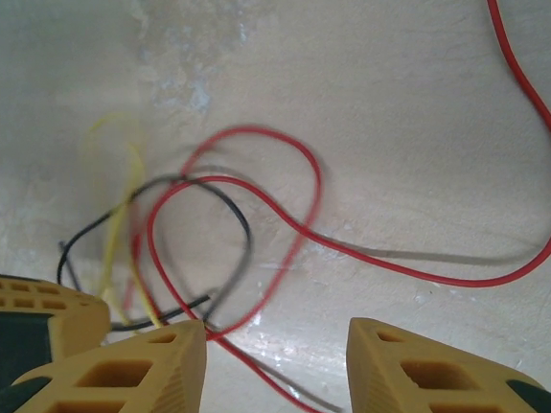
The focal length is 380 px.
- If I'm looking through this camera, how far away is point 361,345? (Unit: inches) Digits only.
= 3.2
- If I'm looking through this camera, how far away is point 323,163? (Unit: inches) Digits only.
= 7.7
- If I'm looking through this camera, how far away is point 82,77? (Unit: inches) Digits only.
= 10.0
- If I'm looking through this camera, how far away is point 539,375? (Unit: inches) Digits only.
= 6.5
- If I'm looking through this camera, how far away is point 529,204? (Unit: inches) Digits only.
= 6.5
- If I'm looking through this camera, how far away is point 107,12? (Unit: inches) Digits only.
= 9.6
